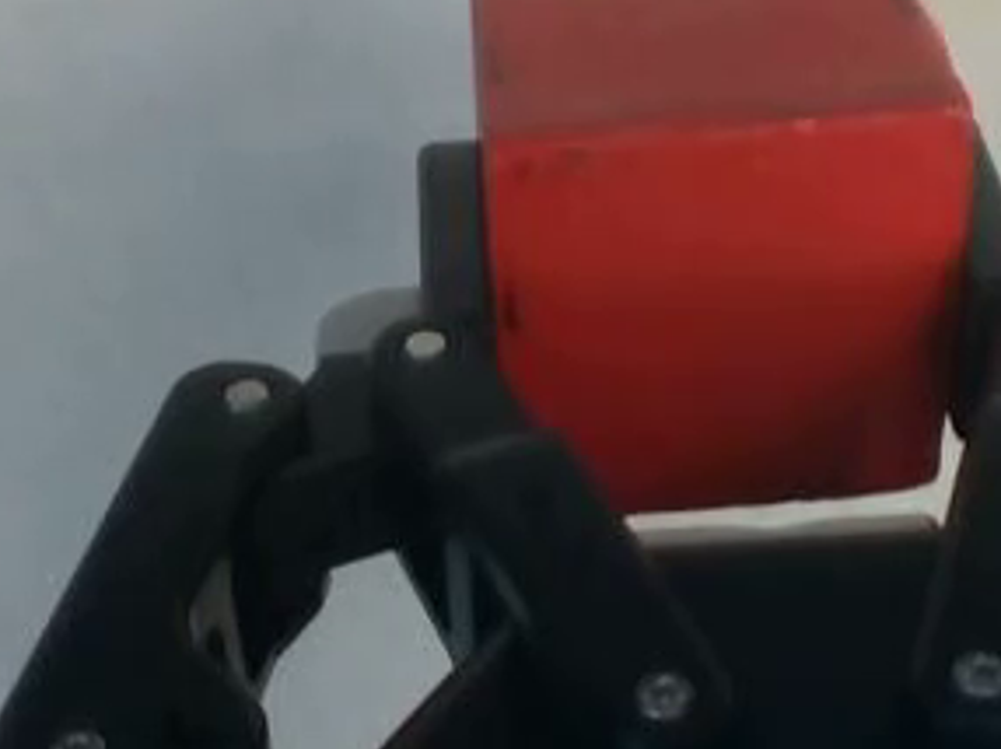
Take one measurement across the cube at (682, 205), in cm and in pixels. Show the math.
True span ≈ 4.2 cm
Endpoints: (489, 217), (971, 189)
Apparent span = sqrt((971 - 489)^2 + (217 - 189)^2) = 483 px
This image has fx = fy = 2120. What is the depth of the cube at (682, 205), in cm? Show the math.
Distance from the camera = focal length * true span / apparent span = 2120 * 4.2 / 483 = 18.4 cm
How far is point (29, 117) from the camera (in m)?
0.38
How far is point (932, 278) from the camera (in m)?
0.19
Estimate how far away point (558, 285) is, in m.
0.19
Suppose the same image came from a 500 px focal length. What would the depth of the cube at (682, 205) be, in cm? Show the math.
Distance from the camera = focal length * true span / apparent span = 500 * 4.2 / 483 = 4.3 cm
